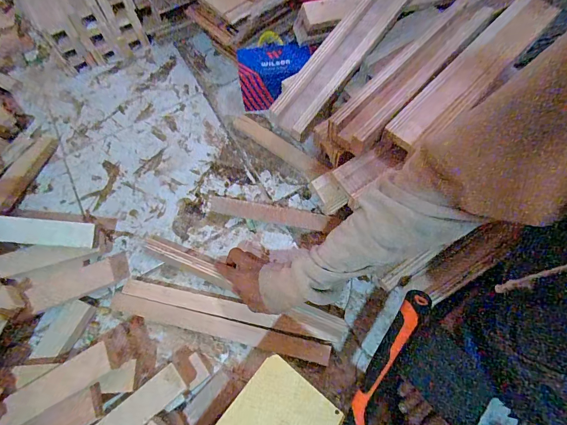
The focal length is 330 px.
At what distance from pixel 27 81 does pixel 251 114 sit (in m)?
0.498

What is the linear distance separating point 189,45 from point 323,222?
0.507m

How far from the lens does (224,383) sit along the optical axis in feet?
1.591

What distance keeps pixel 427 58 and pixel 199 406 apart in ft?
1.992

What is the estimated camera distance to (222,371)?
493 mm

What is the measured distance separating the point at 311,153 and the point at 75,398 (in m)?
0.505

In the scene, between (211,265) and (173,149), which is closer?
(211,265)

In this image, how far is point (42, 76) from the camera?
2.388ft

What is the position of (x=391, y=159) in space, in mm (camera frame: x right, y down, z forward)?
(154, -76, 476)

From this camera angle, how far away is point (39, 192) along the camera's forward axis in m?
0.614

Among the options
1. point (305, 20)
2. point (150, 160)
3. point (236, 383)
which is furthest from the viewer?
point (150, 160)

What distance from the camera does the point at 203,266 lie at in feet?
1.731

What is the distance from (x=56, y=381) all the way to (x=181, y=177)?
1.165ft

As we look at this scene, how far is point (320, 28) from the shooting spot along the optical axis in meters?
0.574

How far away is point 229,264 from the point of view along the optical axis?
19.77 inches

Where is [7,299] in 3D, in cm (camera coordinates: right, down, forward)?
(-40.5, 12.8, 49.0)

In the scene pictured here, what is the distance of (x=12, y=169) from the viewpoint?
607 millimetres

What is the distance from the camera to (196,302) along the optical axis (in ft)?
1.713

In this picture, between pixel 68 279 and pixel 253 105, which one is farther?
pixel 253 105

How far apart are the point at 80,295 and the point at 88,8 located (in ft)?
1.836

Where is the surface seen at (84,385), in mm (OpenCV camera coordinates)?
(-255, 222, 428)

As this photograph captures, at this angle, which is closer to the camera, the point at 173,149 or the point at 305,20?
the point at 305,20

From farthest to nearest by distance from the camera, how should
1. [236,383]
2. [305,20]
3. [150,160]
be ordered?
[150,160] → [305,20] → [236,383]
